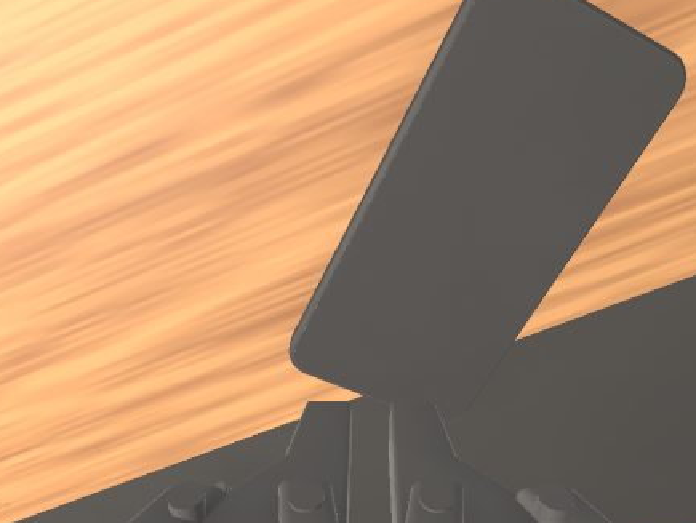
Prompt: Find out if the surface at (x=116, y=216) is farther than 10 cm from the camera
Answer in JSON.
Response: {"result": true}

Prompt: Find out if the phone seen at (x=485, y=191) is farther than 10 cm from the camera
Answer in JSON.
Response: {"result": true}

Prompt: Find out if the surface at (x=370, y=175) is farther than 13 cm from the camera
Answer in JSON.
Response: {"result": true}

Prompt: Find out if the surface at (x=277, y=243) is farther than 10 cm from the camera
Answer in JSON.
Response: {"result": true}

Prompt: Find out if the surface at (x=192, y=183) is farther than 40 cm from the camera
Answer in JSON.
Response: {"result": false}

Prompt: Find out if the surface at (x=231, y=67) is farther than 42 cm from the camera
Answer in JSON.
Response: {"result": false}

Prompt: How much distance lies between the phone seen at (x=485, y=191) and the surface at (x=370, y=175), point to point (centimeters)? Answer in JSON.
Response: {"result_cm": 3.7}

